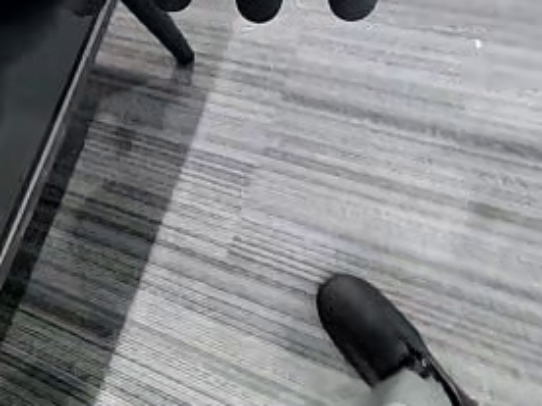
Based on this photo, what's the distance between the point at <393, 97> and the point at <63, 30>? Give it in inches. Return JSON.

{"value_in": 14.2}

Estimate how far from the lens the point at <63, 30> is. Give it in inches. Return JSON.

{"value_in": 18.7}

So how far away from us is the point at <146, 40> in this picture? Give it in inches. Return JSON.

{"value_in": 30.6}

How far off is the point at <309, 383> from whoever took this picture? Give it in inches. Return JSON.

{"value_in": 24.7}

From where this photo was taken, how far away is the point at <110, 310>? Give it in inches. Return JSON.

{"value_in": 27.5}

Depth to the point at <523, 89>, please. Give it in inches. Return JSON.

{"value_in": 25.5}

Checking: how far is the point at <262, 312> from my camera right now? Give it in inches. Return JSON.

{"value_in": 25.8}

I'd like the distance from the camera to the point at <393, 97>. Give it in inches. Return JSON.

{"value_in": 26.7}

